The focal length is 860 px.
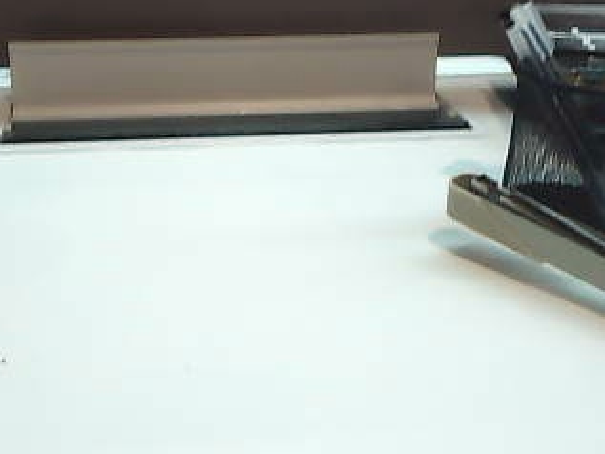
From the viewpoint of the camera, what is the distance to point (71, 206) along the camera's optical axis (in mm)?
546

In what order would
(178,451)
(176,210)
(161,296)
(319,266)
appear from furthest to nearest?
(176,210) → (319,266) → (161,296) → (178,451)

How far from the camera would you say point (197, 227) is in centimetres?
52.9

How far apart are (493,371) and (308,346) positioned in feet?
0.28

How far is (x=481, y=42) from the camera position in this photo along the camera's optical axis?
80.4cm

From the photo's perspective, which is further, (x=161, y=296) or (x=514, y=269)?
(x=514, y=269)

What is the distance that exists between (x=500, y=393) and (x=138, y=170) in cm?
30.7

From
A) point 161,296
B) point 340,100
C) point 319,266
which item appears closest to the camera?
point 161,296

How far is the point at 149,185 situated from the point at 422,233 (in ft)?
0.61

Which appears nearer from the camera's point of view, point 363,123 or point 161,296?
point 161,296

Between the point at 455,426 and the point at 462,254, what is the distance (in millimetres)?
154

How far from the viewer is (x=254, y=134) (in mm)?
673

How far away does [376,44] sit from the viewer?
745 mm

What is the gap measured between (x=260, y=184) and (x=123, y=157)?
10.9 centimetres

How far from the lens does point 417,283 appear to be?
484mm

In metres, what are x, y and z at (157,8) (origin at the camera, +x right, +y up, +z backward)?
(-0.124, 0.188, -0.728)

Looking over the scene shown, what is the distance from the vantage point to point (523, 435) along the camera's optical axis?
0.38 metres

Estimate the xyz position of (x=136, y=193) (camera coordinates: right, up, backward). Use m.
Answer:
(-0.110, 0.022, -0.567)

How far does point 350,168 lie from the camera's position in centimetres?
62.3

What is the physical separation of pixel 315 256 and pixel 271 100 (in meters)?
0.27

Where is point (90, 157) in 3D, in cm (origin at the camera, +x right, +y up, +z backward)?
(-15.5, 5.1, -62.1)

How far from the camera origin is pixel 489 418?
0.39 m

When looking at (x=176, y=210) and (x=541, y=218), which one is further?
(x=176, y=210)
